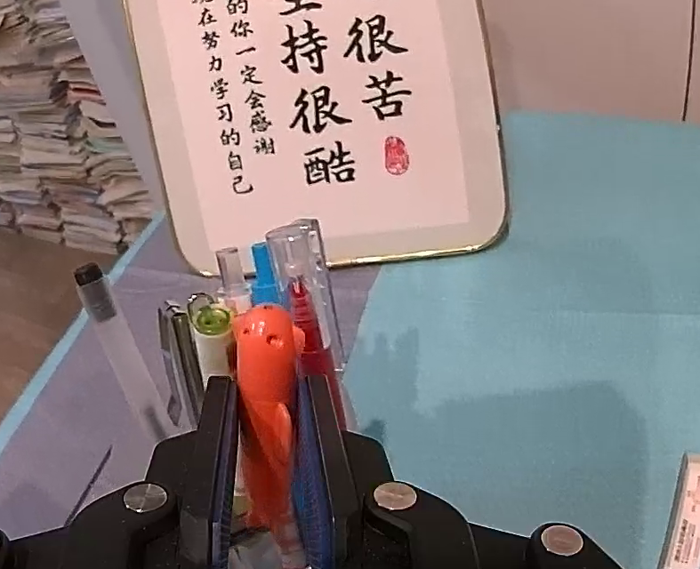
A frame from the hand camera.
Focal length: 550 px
How far away from the viewer does the spot at column 10, row 334 sit, in millimeters?
Approx. 1087 millimeters
Quick check: how far is the spot at column 70, row 196 from the spot at column 621, row 67, in millimeters?
Approx. 1107 millimeters
What distance separates the spot at column 558, row 438 from the camera, in millimeters?
Approx. 217 millimeters
What's the camera depth reading for the spot at column 332, row 31, in millimeters?
Approx. 260 millimeters
